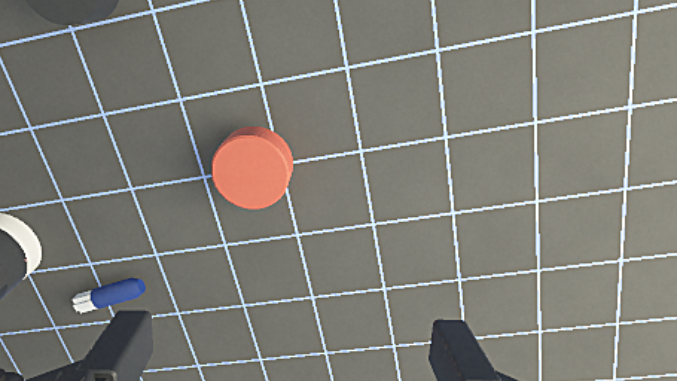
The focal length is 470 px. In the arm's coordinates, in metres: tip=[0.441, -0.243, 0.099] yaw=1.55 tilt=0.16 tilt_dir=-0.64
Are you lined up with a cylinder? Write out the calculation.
Cylinder: at (252, 167)
Spot straight below the gripper: (326, 140)
Offset right in the image ~ -0.040 m
Offset up in the image ~ -0.012 m
Image right, in the arm's axes = (cos(yaw), sin(yaw)) = (cos(1.55), sin(1.55)) = (0.021, 1.000)
Image up, in the arm's axes = (-sin(yaw), cos(yaw)) = (-1.000, 0.021)
Move = offset right * image right + offset up * image up = -0.040 * (0.021, 1.000) + (-0.012) * (-1.000, 0.021) = (0.011, -0.040) m
Target = tip + move = (0.441, -0.243) + (0.011, -0.040) = (0.452, -0.283) m
Length of the move = sqrt(0.011**2 + (-0.040)**2) = 0.041 m
Lined up (within 0.02 m)? 0.041 >= 0.02, so no
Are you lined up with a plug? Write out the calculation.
Plug: at (109, 295)
Spot straight below the gripper: (326, 140)
Offset right in the image ~ -0.139 m
Offset up in the image ~ -0.116 m
Image right, in the arm's axes = (cos(yaw), sin(yaw)) = (cos(1.55), sin(1.55)) = (0.021, 1.000)
Image up, in the arm's axes = (-sin(yaw), cos(yaw)) = (-1.000, 0.021)
Move = offset right * image right + offset up * image up = -0.139 * (0.021, 1.000) + (-0.116) * (-1.000, 0.021) = (0.113, -0.141) m
Target = tip + move = (0.441, -0.243) + (0.113, -0.141) = (0.554, -0.384) m
Length of the move = sqrt(0.113**2 + (-0.141)**2) = 0.181 m
Lined up (within 0.02 m)? 0.181 >= 0.02, so no
